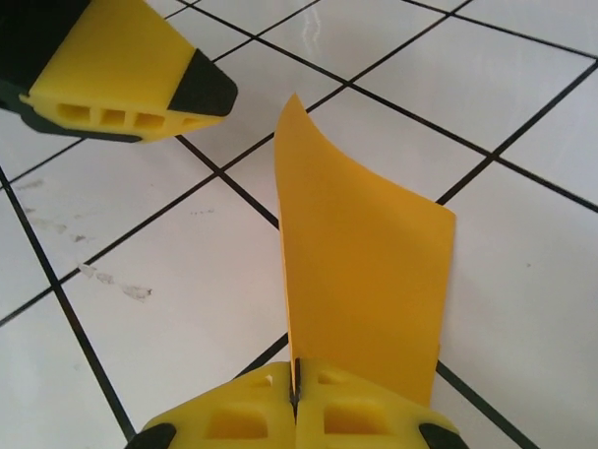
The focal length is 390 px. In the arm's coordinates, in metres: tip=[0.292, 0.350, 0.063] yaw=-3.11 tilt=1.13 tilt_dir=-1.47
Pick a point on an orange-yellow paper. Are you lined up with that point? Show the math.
Orange-yellow paper: pixel (368, 245)
Where the gripper would land if lowered vertically: (318, 432)
Gap right in the image: about 0.025 m
Gap up in the image: about 0.064 m
Image right, in the arm's axes = (cos(yaw), sin(yaw)) = (cos(-3.11), sin(-3.11)) = (-1.000, -0.032)
Image up, in the arm's axes = (-sin(yaw), cos(yaw)) = (0.032, -1.000)
Move = gap right * image right + gap up * image up = 0.025 * (-1.000, -0.032) + 0.064 * (0.032, -1.000) = (-0.023, -0.065) m
Goal = tip + move = (0.292, 0.350) + (-0.023, -0.065) = (0.269, 0.285) m
Distance to move = sqrt((-0.023)^2 + (-0.065)^2) = 0.069 m
Lined up (within 0.02 m)? 0.069 >= 0.02, so no
